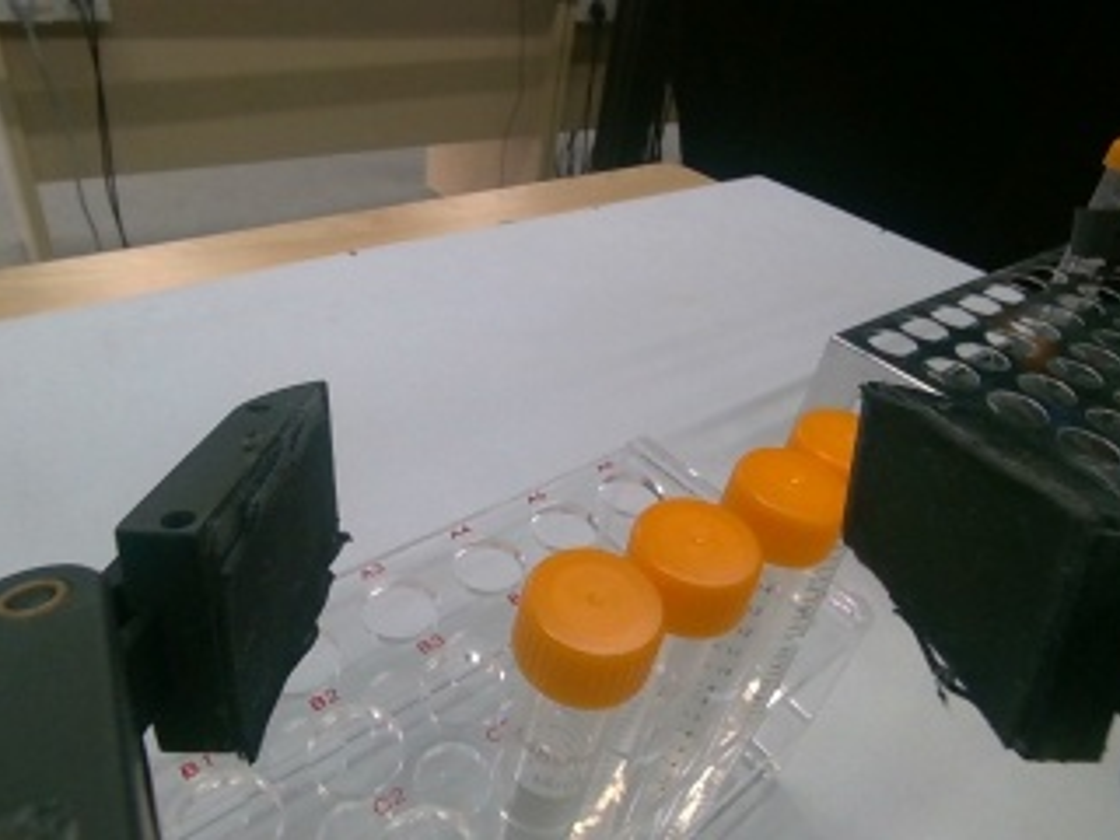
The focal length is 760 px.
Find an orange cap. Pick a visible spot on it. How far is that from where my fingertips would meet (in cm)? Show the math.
Where the fingertips would meet: pixel (581, 433), depth ≈ 11.2 cm
Orange cap: pixel (589, 617), depth ≈ 10.4 cm
Forward = object depth − fingertip depth = 10.4 − 11.2 = -0.8 cm
Right of the fingertips ≈ 0.1 cm
Down from the fingertips ≈ 2.5 cm
Total distance = √(forward² + right² + down²) = √((-0.8)² + 0.1² + 2.5²) = 2.6 cm
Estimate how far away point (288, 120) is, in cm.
155.1
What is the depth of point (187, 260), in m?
0.47
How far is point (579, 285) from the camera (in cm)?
46.2
